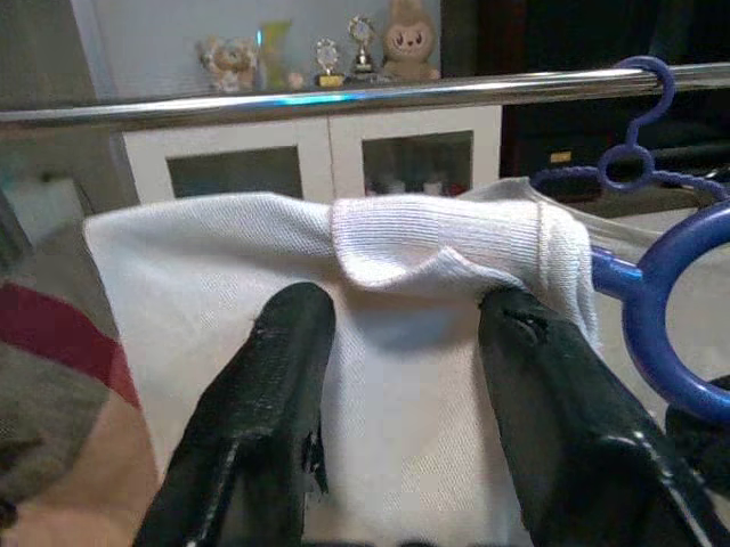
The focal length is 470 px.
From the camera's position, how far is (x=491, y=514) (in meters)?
0.099

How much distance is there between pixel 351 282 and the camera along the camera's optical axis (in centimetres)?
10.0

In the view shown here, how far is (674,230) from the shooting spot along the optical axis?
0.100 meters

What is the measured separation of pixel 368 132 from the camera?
85.2 centimetres

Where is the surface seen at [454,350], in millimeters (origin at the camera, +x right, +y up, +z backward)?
(19, -17, -105)

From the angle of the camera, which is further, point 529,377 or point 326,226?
point 326,226

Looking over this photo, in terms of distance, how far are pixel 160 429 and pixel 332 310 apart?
0.063 meters

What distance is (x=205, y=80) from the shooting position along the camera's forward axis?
122.9 cm

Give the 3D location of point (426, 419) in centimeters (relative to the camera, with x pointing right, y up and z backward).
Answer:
(1.3, -3.4, -10.8)

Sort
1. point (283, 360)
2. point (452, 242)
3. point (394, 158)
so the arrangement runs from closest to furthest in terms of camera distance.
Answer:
point (283, 360)
point (452, 242)
point (394, 158)

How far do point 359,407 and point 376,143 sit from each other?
840 millimetres

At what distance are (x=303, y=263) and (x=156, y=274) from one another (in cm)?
4.0

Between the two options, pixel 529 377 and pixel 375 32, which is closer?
pixel 529 377

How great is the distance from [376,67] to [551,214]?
49.25 inches

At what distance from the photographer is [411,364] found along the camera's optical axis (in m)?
0.108

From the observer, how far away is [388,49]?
116.6cm

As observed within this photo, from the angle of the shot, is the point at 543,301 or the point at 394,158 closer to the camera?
the point at 543,301

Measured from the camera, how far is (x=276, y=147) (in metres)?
0.834

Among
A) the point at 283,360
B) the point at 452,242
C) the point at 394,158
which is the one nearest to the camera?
the point at 283,360

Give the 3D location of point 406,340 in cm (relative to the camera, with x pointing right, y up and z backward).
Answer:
(0.8, -1.5, -10.7)

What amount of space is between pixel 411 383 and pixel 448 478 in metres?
0.023

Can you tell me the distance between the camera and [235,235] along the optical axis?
108mm

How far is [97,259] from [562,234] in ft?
0.351
